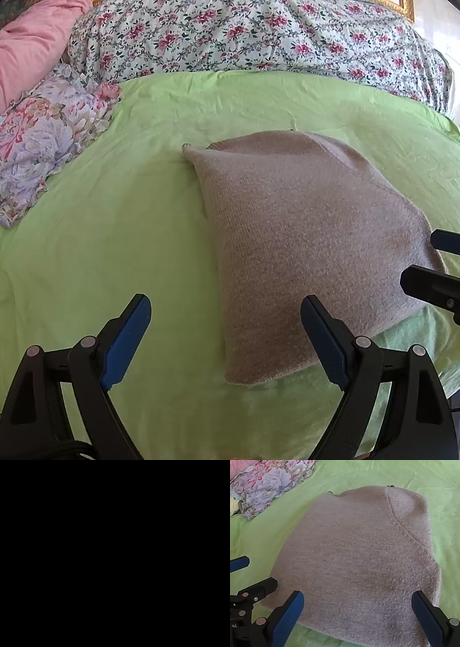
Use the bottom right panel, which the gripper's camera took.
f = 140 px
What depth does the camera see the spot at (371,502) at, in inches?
9 inches
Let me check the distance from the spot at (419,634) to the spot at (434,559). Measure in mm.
79 millimetres
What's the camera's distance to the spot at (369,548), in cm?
16 centimetres
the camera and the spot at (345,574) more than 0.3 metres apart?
no
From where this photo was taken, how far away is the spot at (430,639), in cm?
7 centimetres
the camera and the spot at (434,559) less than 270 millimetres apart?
yes
